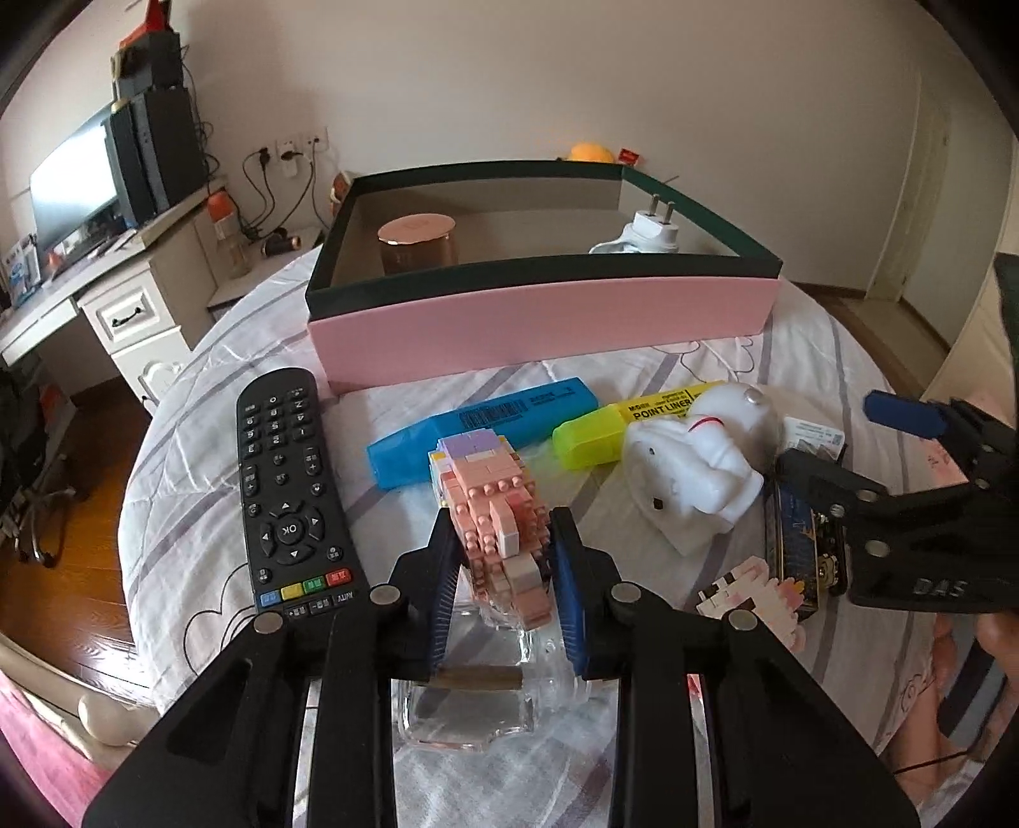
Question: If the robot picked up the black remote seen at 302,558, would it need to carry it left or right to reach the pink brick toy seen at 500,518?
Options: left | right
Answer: right

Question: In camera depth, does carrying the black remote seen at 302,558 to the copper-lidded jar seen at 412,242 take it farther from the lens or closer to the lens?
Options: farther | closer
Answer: farther

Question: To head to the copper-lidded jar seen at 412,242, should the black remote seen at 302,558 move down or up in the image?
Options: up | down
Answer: up

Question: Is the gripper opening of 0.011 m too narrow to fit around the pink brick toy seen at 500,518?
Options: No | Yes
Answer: Yes

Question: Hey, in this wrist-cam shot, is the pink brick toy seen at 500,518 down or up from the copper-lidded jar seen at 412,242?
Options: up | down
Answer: down

